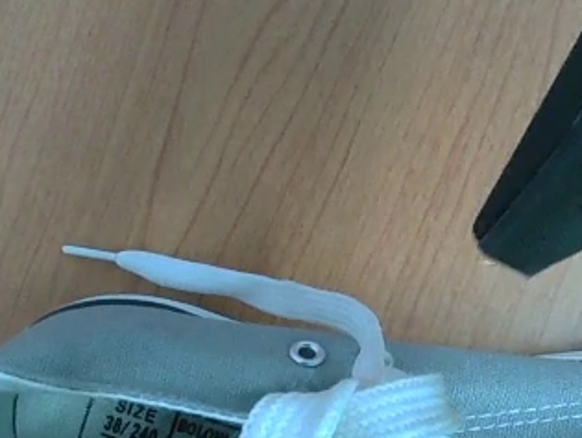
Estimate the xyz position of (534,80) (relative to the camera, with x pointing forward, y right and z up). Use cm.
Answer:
(23.8, 7.7, 4.3)

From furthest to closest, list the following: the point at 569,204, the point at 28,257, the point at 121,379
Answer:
the point at 28,257 > the point at 121,379 > the point at 569,204

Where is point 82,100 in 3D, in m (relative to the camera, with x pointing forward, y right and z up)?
(0.232, -0.067, 0.037)

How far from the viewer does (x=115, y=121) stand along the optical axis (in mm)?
231

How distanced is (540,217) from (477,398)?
3.46 inches

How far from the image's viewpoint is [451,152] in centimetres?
23.2

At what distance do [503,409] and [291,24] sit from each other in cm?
13.6

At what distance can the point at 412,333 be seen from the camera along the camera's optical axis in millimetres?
221

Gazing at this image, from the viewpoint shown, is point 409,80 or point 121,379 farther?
point 409,80

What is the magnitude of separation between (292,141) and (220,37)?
0.135 feet

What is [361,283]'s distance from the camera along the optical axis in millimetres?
223

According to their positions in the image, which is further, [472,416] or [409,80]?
[409,80]

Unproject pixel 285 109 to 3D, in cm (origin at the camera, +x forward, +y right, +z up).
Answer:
(23.3, -0.2, 3.4)

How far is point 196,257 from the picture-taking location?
0.732ft

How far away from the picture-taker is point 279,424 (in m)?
0.086

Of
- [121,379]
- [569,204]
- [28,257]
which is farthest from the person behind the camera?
[28,257]

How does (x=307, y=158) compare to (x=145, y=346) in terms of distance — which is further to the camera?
(x=307, y=158)

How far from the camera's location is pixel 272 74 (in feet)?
0.772

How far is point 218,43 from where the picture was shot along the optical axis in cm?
23.7

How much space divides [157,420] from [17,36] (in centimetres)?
13.4

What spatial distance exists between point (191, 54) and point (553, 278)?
133 mm

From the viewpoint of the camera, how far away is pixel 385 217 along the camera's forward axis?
0.746 ft

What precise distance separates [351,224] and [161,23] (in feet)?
0.293
